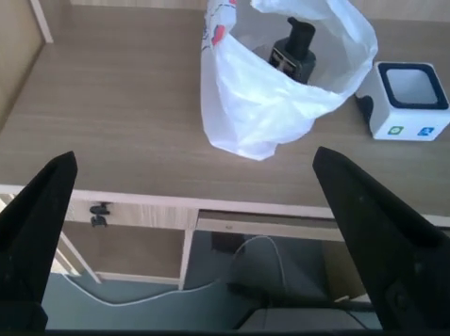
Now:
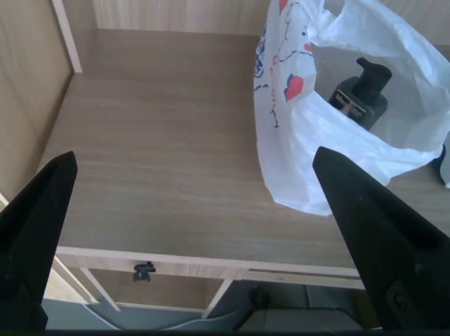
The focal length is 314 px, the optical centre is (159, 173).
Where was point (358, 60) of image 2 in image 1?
[289, 19]
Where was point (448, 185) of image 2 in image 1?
[375, 136]
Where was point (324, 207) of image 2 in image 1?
[258, 151]
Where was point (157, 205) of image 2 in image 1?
[110, 152]
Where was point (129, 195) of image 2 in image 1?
[86, 144]
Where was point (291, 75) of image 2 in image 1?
[217, 25]
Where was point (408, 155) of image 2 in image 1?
[316, 92]
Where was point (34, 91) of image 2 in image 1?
[3, 53]
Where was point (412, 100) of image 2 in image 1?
[341, 57]
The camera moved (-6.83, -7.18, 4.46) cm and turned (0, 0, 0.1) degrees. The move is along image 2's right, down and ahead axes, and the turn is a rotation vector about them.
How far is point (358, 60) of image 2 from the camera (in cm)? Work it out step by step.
Match in image 1: (289, 19)
Lens distortion: too large to triangulate
Depth ≈ 37.9 cm
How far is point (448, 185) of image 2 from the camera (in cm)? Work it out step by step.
Match in image 1: (375, 136)
Lens distortion: too large to triangulate
Depth ≈ 41.9 cm
